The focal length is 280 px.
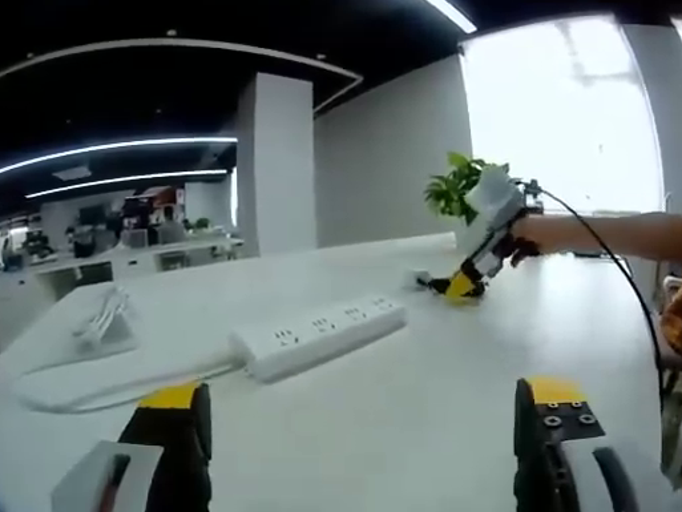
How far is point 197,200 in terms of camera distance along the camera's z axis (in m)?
4.621

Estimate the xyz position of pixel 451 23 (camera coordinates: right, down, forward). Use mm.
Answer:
(1019, -2237, 1843)

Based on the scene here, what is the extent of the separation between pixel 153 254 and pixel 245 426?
7.425 ft

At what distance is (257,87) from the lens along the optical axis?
8.705 feet

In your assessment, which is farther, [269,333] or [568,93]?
[568,93]

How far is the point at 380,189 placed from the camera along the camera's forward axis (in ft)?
10.398

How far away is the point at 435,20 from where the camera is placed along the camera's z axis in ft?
6.089

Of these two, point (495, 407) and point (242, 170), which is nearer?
point (495, 407)

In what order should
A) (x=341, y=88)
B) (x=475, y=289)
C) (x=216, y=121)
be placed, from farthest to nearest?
(x=216, y=121) > (x=341, y=88) > (x=475, y=289)

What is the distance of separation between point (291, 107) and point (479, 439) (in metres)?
3.422

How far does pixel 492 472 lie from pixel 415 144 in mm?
2979

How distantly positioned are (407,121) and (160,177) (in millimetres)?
4334

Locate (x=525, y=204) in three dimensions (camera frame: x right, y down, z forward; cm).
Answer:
(26.0, -7.3, 33.0)

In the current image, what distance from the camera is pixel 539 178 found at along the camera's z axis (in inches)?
70.61

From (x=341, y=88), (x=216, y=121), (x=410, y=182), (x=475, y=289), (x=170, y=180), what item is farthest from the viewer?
(x=170, y=180)

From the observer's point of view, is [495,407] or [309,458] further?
[495,407]

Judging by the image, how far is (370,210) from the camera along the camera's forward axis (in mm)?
3344

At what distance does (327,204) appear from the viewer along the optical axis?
3.970 meters

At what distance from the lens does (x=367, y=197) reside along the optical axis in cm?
336.1

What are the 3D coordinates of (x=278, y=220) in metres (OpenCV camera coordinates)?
(-0.686, -0.390, 3.013)

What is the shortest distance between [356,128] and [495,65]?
1.926 m

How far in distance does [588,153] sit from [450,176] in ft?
5.244

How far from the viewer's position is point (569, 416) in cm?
5.7
